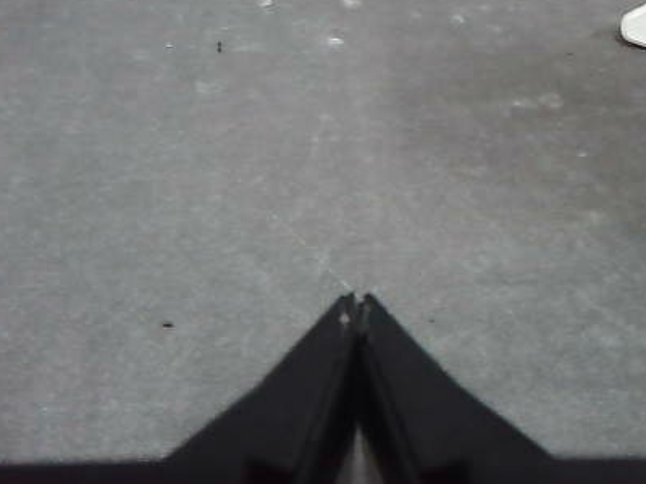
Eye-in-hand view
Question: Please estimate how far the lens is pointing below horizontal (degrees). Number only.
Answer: 40

